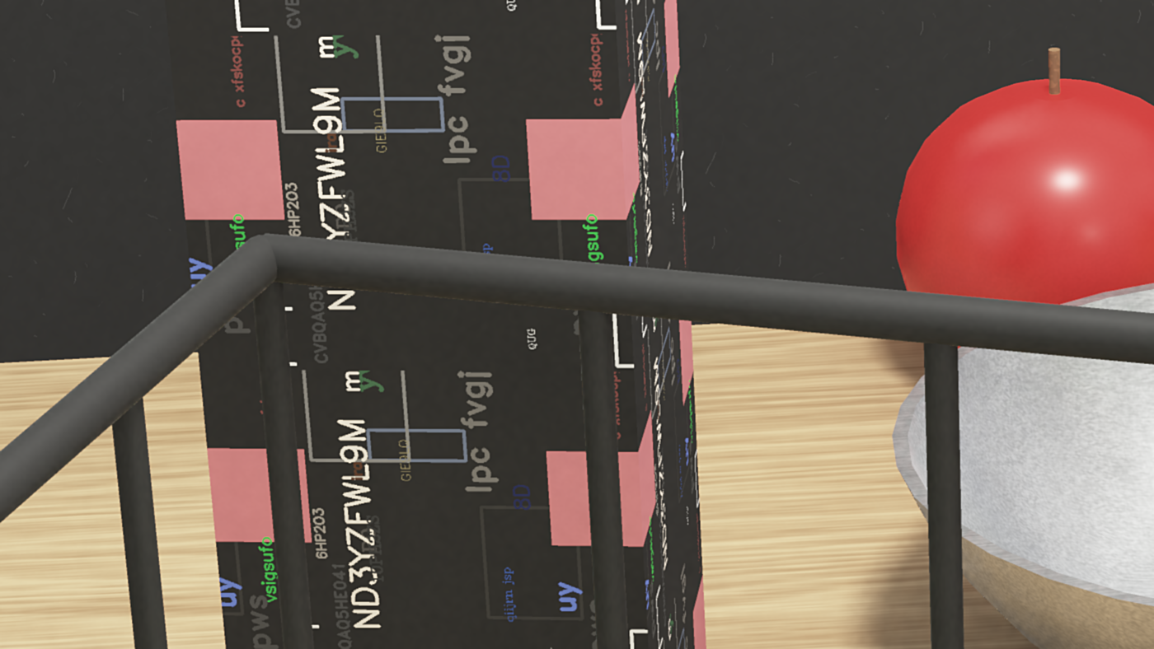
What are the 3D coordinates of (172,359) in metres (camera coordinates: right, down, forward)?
(-0.055, 0.005, 0.588)

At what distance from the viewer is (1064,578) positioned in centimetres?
77.4

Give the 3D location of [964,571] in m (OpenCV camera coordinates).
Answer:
(0.073, 0.046, 0.810)

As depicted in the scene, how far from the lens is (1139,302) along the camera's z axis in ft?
2.942

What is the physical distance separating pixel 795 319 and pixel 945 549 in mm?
39

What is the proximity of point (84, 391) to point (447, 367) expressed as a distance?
0.120 m

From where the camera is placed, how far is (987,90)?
1293 millimetres

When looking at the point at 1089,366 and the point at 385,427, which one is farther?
the point at 1089,366

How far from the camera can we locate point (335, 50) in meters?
0.663

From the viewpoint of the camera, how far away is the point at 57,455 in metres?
0.558

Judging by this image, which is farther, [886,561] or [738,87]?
[738,87]

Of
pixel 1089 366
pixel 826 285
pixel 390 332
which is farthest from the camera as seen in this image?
pixel 1089 366

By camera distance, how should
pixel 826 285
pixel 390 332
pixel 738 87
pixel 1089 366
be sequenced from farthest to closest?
pixel 738 87, pixel 1089 366, pixel 390 332, pixel 826 285

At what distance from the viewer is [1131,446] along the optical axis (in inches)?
35.01

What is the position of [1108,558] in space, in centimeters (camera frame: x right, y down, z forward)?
(10.7, 4.7, 87.1)

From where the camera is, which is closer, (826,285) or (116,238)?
(826,285)

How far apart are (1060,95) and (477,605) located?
30.3 centimetres

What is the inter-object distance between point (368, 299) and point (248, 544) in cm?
4.9

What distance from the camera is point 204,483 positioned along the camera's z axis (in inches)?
37.39

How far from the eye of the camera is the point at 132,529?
1.929ft

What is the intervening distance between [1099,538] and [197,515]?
0.646ft

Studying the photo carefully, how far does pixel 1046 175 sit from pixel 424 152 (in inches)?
11.76

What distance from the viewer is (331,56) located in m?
0.664
